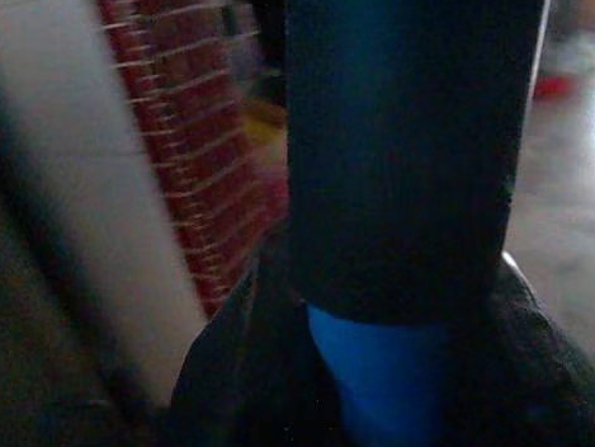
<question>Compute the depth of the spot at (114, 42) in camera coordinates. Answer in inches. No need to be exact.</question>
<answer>27</answer>
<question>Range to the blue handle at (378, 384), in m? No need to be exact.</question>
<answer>0.06</answer>
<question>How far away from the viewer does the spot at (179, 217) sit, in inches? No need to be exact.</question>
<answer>32</answer>
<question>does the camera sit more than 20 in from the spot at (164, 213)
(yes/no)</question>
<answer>Yes</answer>
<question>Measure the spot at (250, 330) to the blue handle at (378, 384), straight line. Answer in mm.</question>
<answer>17</answer>
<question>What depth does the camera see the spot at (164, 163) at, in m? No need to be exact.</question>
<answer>0.77</answer>
